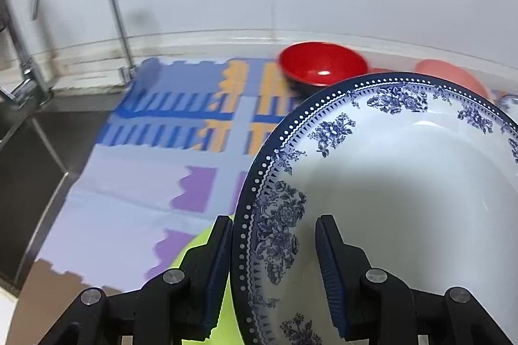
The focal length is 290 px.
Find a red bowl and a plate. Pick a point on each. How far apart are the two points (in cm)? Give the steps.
Red bowl: pixel (318, 65), depth ≈ 39.8 cm
Plate: pixel (426, 175), depth ≈ 14.2 cm
Difference in the image plane ≈ 14.0 cm
Depth difference = 39.8 - 14.2 = 25.6 cm
Straight-line distance = sqrt(difference in the image plane^2 + depth difference^2) = sqrt(14.0^2 + 25.6^2) = 29.2 cm
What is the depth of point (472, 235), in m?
0.125
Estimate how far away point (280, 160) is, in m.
0.132
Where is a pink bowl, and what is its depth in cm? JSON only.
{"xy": [439, 69], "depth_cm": 39.5}
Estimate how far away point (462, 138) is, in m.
0.152
